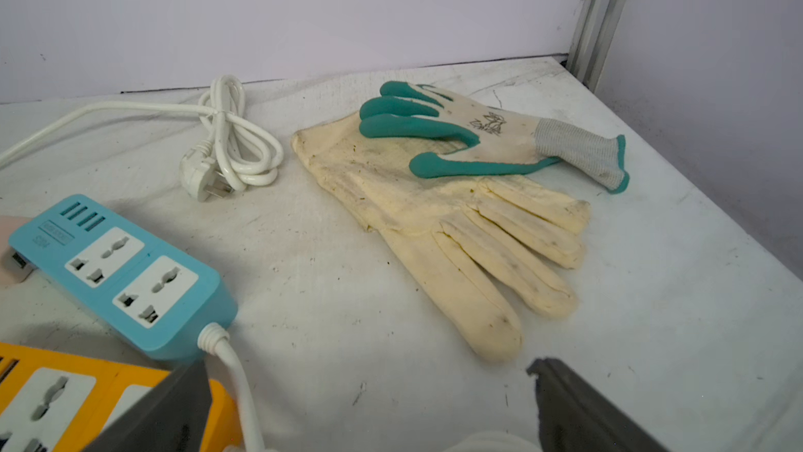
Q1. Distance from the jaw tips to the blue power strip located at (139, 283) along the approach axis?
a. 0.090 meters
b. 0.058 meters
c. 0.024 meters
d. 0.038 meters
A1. a.

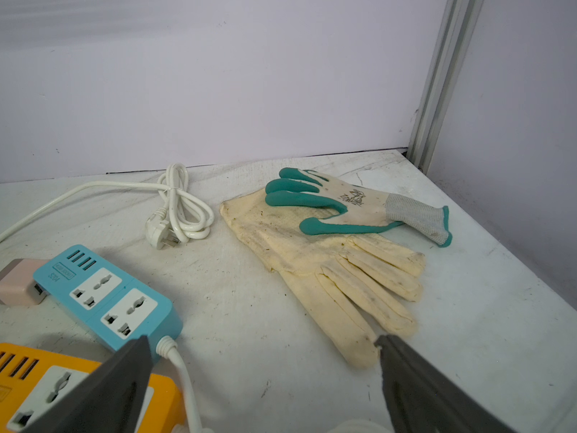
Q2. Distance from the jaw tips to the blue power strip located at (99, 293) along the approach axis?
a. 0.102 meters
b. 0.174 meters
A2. a.

